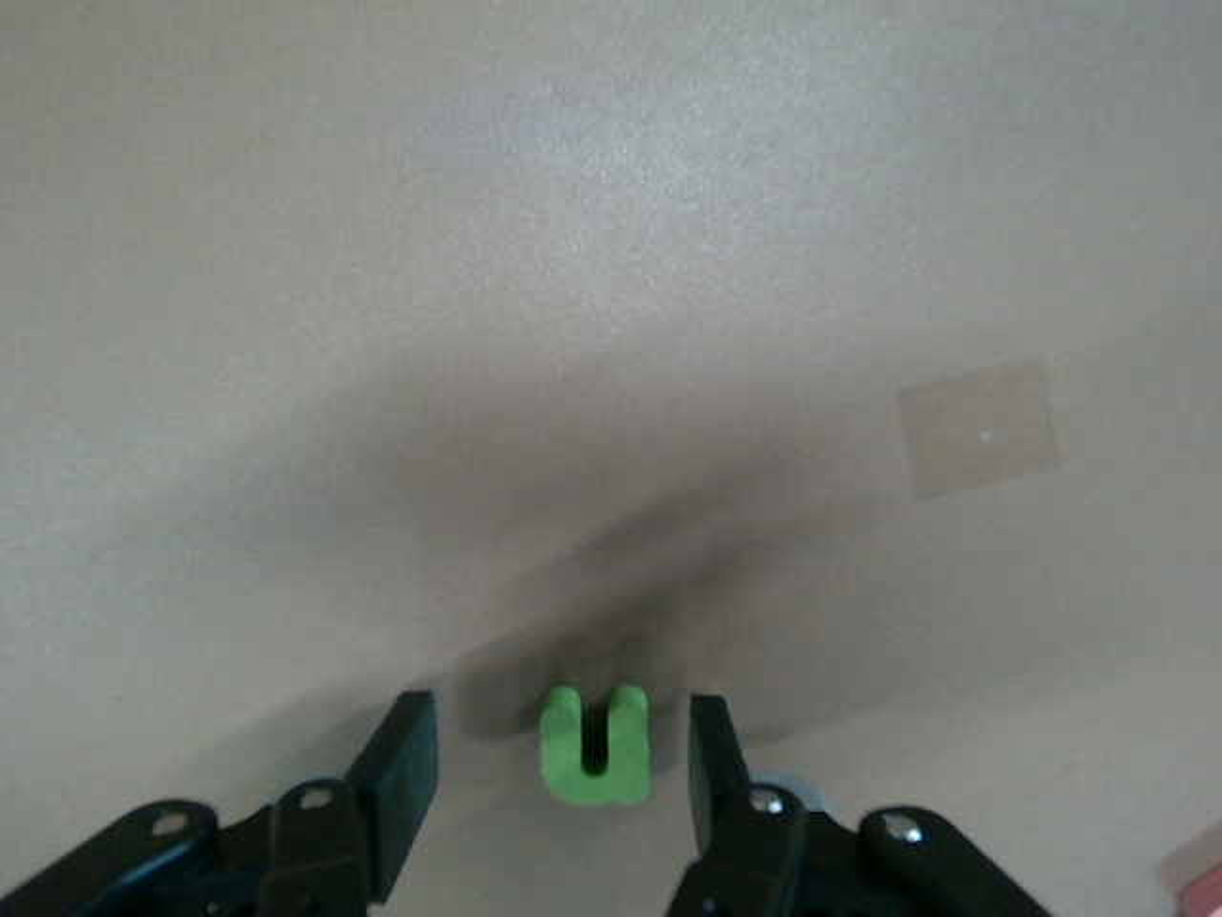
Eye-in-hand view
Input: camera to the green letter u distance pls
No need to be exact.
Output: Roughly 159 mm
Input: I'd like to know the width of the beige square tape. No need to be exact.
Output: Roughly 29 mm
